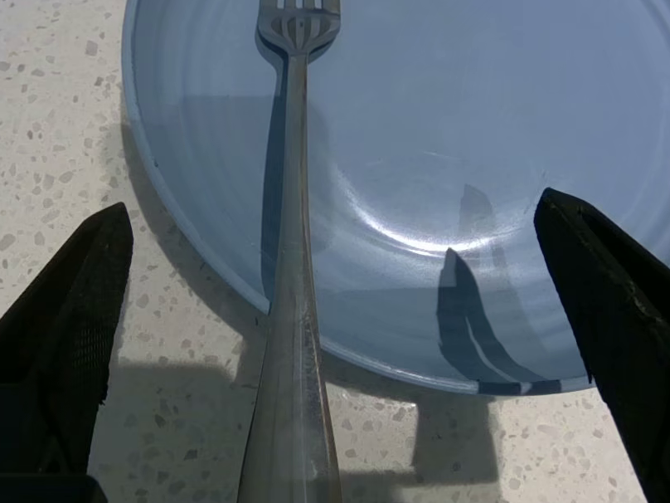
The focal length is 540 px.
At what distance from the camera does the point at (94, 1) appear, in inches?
7.0 in.
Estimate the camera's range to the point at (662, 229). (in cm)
16.5 cm.
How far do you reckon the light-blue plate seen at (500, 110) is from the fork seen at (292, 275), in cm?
9.5 cm.
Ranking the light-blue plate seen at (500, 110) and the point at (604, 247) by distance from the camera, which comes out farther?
The light-blue plate seen at (500, 110).
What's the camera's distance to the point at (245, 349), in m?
0.151 m.
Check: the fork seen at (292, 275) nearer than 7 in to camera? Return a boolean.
True
